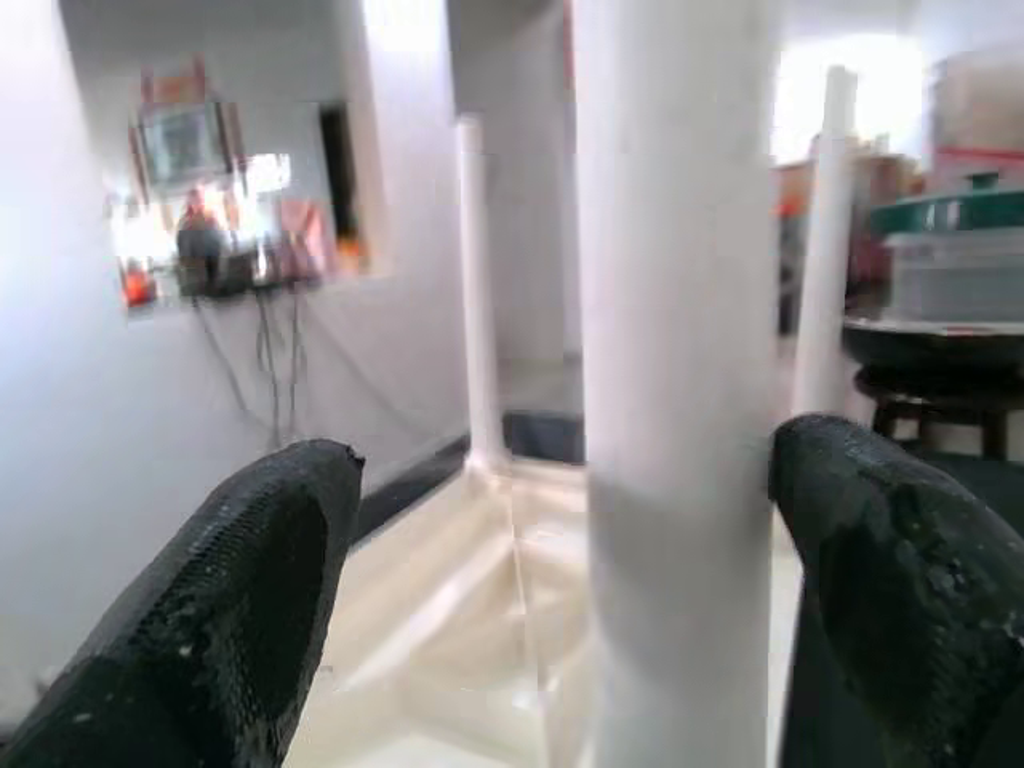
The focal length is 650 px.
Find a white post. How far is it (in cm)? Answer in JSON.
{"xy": [674, 72], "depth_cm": 8.4}
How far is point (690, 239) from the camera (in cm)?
8.8
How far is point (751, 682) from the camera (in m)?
0.100
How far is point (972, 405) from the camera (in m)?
0.902
